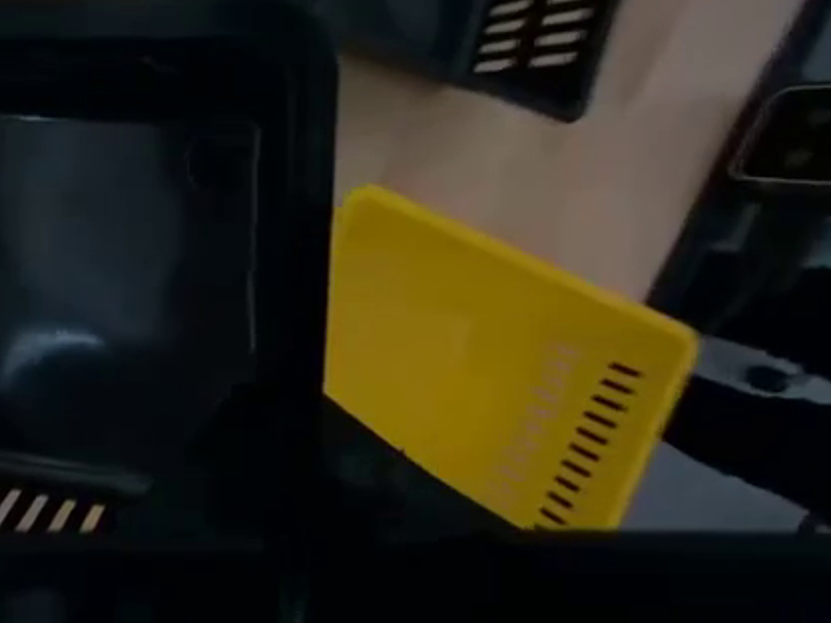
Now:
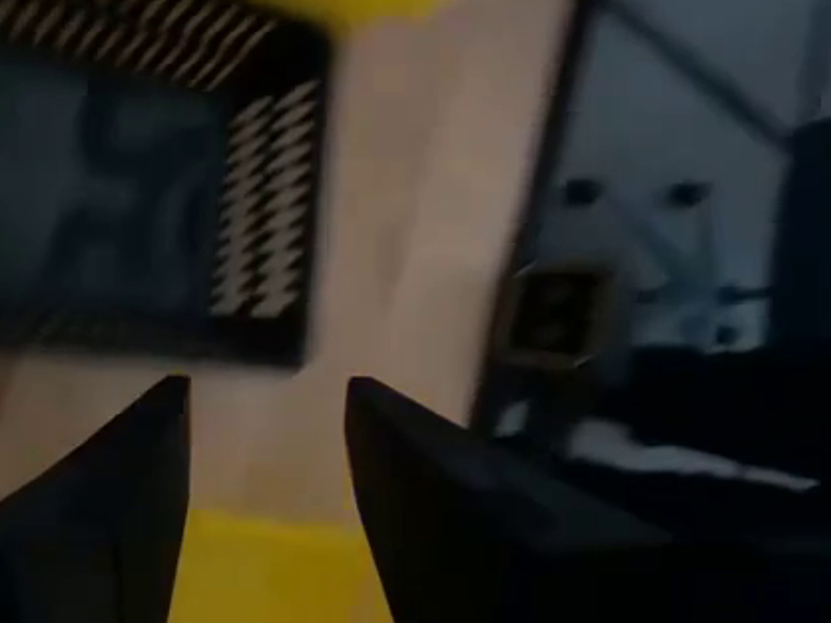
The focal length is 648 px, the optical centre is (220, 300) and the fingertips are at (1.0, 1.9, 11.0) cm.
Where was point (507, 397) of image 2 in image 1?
[726, 220]
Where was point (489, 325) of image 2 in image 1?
[720, 151]
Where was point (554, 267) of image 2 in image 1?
[825, 86]
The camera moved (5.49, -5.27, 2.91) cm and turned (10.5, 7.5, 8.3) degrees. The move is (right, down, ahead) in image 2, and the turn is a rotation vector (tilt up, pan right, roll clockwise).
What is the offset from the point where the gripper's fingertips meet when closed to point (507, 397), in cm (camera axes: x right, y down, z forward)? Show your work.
Match in image 1: (726, 220)
Lens distortion: small
Without the rotation = (726, 220) rotated by (-10.5, -7.5, -8.3) degrees = (589, 281)
Parallax in y = 281 - 397 = -116 px
Pixels from centre = 281 - 300 = -19 px
Depth = (focal length · move down - pixels from centre · move ahead) / parallax = (648 · (-5.27) - (-19) · 2.91) / (-116) = (-3414.96 - (-55.29)) / (-116) = -3359.67 / (-116) = 29.0 cm
Right of the camera = (x - centre x) · depth / focal length = (507 - 220) · 29.0 / 648 = 12.8 cm
Down from the camera = (y - centre y) · depth / focal length = (397 - 300) · 29.0 / 648 = 4.3 cm
Offset = (right, down, depth) - fingertips = (12.8, 4.3, 29.0) - (1.0, 1.9, 11.0) = (11.8, 2.4, 18.0) cm
Would closing now pinch that exact spot? no
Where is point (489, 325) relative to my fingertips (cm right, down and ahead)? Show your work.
Match in image 1: (720, 151)
Lens distortion: small
Without the rotation = (720, 151) rotated by (-10.5, -7.5, -8.3) degrees = (569, 223)
Parallax in y = 223 - 325 = -102 px
Pixels from centre = 223 - 300 = -77 px
Depth = (focal length · move down - pixels from centre · move ahead) / parallax = (648 · (-5.27) - (-77) · 2.91) / (-102) = (-3414.96 - (-224.07)) / (-102) = -3190.89 / (-102) = 31.3 cm
Right of the camera = (x - centre x) · depth / focal length = (489 - 220) · 31.3 / 648 = 13.0 cm
Down from the camera = (y - centre y) · depth / focal length = (325 - 300) · 31.3 / 648 = 1.2 cm
Offset = (right, down, depth) - fingertips = (13.0, 1.2, 31.3) - (1.0, 1.9, 11.0) = (12.0, -0.7, 20.3) cm
Would closing now pinch that exact spot? no
